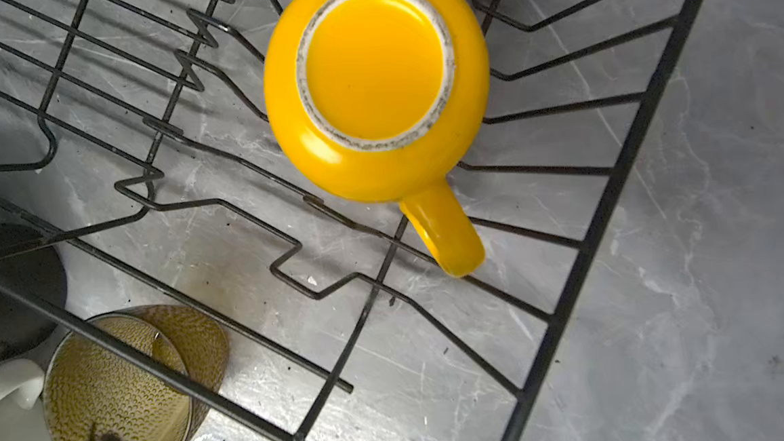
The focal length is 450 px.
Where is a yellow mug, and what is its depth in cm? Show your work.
Location: (377, 55)
Edges: (268, 113), (482, 118)
Apparent size = sqrt((482 - 268)^2 + (118 - 113)^2) = 214 px
Actual size: about 7.1 cm
Distance = focal length * actual size / apparent size = 450 * 7.1 / 214 = 14.9 cm
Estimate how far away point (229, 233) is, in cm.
28.1
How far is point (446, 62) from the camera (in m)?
0.14
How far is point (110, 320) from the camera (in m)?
0.21
